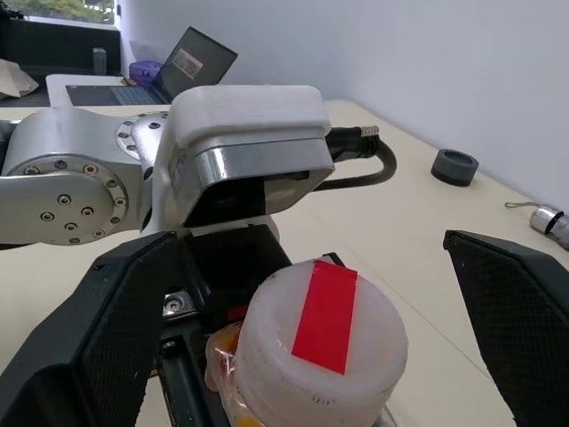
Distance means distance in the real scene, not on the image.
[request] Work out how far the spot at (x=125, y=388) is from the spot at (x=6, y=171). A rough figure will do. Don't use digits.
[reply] fourteen centimetres
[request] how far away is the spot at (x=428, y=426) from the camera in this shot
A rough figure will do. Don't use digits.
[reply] twenty-seven centimetres
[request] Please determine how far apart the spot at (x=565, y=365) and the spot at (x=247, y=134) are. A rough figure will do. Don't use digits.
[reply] eight centimetres
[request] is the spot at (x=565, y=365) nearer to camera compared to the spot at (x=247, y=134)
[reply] yes
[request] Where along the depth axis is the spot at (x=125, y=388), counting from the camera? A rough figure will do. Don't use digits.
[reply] seven centimetres
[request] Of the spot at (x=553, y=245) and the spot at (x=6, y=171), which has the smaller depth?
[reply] the spot at (x=6, y=171)
